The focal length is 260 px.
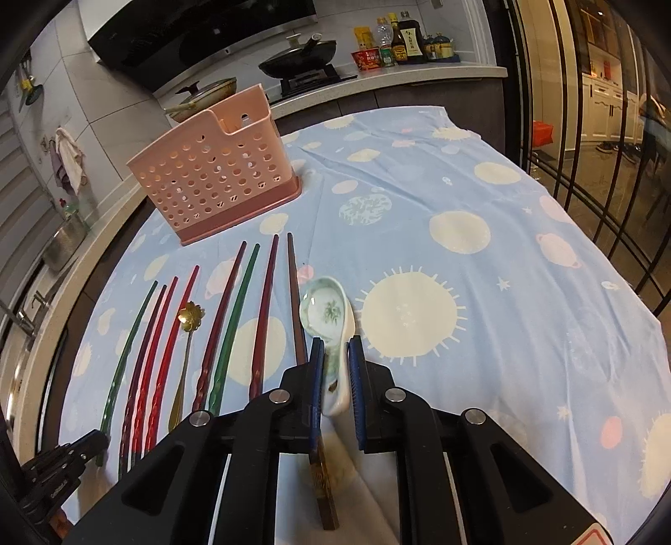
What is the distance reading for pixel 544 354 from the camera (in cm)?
11.1

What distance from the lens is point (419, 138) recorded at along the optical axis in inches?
13.01

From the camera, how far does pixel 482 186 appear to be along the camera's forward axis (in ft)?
0.723

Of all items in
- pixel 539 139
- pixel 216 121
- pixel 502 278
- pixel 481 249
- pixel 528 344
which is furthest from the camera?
pixel 539 139

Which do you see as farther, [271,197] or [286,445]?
[271,197]

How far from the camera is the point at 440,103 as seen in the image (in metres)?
0.674

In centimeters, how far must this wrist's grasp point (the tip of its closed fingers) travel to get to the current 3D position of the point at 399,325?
4.7

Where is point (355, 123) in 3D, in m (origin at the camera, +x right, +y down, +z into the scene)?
(0.035, -0.307, 0.436)

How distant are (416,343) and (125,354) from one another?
0.972 feet

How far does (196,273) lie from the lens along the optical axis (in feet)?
0.846

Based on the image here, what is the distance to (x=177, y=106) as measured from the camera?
0.608m

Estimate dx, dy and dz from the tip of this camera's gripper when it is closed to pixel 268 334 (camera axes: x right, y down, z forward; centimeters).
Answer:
(-5.0, 0.1, 4.9)

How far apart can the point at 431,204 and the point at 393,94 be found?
0.679 m

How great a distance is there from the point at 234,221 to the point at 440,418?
30.8 centimetres

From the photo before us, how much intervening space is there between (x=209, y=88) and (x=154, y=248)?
0.812 metres

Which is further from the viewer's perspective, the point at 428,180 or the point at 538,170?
the point at 538,170

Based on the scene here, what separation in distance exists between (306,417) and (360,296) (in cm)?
11.7

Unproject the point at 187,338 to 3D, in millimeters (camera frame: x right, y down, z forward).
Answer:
(-133, 50, 200)

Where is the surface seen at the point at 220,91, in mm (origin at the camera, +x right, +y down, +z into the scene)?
(-455, -742, 732)

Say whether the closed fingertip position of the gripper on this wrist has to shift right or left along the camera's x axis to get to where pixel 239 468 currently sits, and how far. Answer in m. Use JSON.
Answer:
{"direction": "left", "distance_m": 0.023}

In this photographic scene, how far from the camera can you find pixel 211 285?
0.774ft

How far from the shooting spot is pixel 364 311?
170 millimetres

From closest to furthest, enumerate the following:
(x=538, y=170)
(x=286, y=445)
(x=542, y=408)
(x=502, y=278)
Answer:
(x=286, y=445) → (x=542, y=408) → (x=502, y=278) → (x=538, y=170)

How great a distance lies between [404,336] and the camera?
0.492ft

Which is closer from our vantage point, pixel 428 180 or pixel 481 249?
pixel 481 249

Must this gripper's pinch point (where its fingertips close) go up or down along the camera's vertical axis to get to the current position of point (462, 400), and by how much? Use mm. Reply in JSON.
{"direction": "down", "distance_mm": 25}

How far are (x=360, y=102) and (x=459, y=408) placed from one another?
32.77 inches
